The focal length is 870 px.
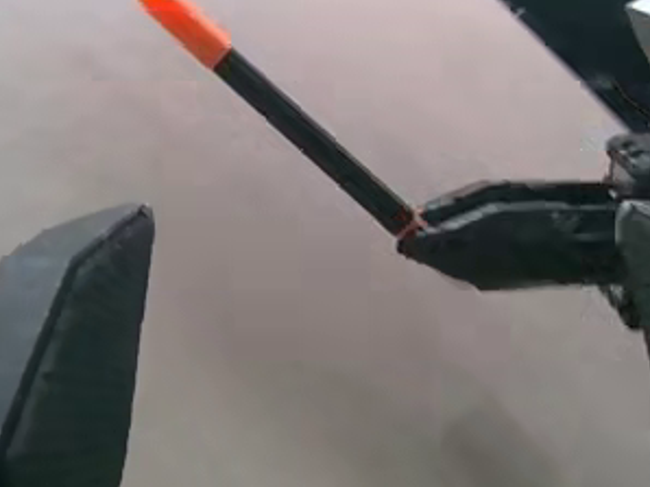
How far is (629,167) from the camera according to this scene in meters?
0.263

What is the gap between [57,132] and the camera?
249 millimetres

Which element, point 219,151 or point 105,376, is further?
point 219,151

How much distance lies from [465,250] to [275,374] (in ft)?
0.231

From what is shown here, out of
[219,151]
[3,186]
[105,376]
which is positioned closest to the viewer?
[105,376]

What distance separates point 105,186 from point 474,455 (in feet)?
0.474

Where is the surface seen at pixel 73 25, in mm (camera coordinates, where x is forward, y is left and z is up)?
(282, 84, 73)

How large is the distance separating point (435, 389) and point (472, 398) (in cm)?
1.8

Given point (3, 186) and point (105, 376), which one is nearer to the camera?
point (105, 376)

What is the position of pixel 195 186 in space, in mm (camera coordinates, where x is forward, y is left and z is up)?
(274, 41, 18)

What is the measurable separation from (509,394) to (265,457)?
0.403ft

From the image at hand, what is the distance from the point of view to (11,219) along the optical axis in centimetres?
21.8

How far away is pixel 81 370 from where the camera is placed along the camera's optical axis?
0.074 m

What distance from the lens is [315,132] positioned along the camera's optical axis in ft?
0.884

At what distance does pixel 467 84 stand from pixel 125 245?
423 mm

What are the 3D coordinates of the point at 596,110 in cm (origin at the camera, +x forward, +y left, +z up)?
(63.5, -20.0, 9.9)

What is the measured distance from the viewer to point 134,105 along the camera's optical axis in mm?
279

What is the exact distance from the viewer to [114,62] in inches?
11.24

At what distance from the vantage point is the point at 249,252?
271 millimetres

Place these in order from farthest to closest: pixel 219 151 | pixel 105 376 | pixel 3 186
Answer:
1. pixel 219 151
2. pixel 3 186
3. pixel 105 376

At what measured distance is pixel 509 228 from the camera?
26.3 centimetres

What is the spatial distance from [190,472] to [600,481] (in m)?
0.177
